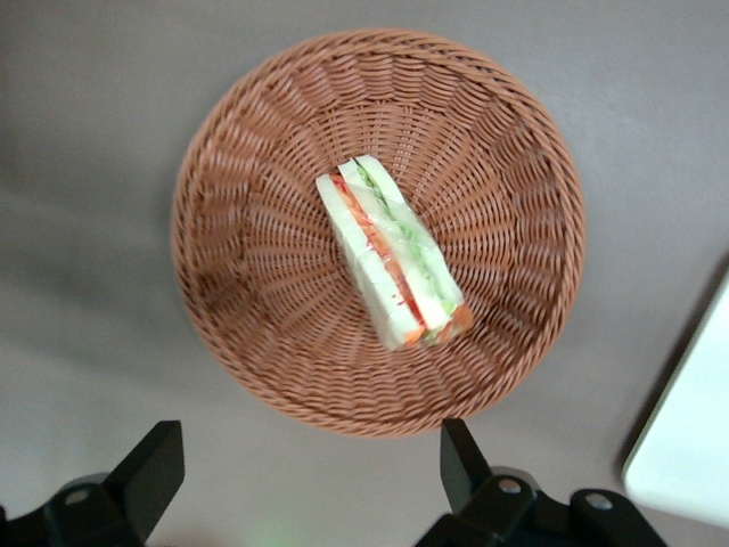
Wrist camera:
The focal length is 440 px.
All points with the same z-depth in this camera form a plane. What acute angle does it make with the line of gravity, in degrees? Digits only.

74

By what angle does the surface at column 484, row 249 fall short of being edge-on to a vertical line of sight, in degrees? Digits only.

87

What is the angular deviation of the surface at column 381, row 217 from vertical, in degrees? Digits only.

36

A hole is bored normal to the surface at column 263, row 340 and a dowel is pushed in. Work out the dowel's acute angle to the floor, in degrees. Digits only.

27

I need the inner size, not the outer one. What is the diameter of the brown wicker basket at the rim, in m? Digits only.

0.272

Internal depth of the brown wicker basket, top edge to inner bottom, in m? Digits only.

0.045

